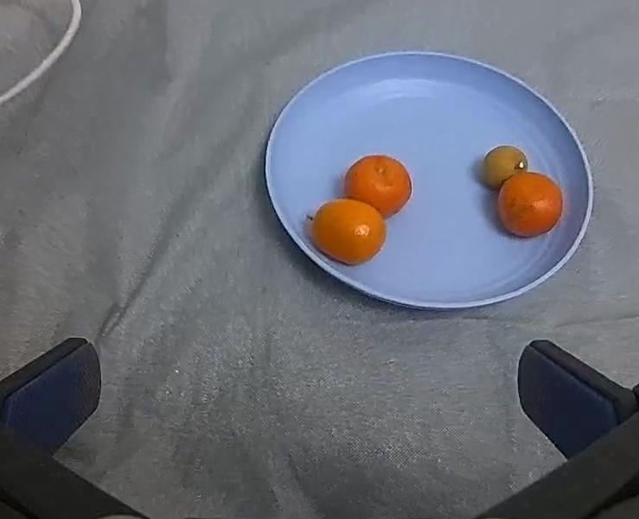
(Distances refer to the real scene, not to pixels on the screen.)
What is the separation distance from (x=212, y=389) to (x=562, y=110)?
1.000 ft

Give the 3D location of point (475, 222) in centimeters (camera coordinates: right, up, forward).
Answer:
(9.2, 2.1, 37.2)

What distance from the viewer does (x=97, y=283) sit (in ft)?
1.098

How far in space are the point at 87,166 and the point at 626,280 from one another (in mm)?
323

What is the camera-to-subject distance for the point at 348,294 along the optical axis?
1.149 feet

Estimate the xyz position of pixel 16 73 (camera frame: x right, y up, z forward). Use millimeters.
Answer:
(-151, 89, 285)

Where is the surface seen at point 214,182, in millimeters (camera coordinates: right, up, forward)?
(-64, 47, 390)

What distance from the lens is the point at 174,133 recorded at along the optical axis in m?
0.419

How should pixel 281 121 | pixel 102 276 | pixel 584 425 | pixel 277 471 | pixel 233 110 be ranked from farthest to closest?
1. pixel 233 110
2. pixel 281 121
3. pixel 102 276
4. pixel 277 471
5. pixel 584 425

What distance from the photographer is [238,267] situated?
36.1 centimetres

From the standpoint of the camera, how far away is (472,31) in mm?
472

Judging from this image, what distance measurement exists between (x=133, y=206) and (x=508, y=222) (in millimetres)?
223

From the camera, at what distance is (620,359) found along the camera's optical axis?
321mm

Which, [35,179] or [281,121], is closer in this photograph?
[35,179]

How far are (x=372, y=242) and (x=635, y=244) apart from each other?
168mm

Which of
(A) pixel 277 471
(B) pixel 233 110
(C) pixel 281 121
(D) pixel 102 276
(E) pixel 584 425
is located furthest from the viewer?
(B) pixel 233 110

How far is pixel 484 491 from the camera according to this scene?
0.293 metres

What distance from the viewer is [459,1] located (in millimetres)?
490

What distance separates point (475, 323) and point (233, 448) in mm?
142

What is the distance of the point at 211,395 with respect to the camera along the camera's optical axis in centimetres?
32.4

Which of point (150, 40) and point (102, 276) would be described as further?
point (150, 40)

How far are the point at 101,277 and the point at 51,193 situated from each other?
0.175ft
